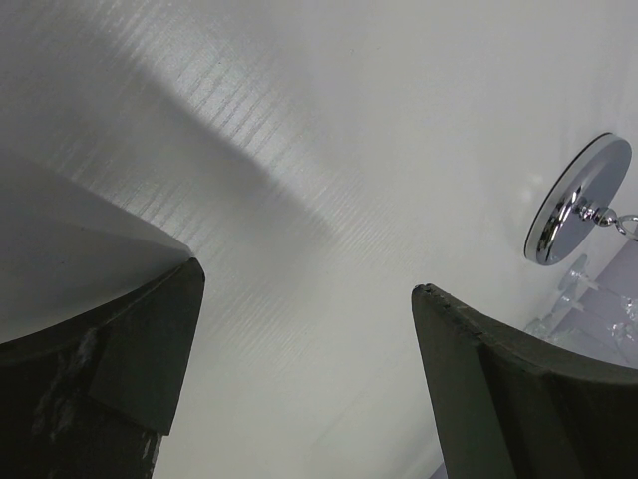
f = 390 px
the surface at (491, 75) or the surface at (547, 212) farther away:
The surface at (547, 212).
measured distance the surface at (297, 209) to the surface at (165, 215):
2.2 inches.
the surface at (165, 215) range from camera:
5.2 inches.
the surface at (69, 46) distance to camera:
3.7 inches.
the surface at (609, 191) camera range:
16.1 inches.
the surface at (491, 75)–the surface at (260, 359) distance:
7.8 inches.
the surface at (260, 359) distance from lens:
8.3 inches.
distance the surface at (547, 212) to the surface at (609, 191):
4.2 inches.
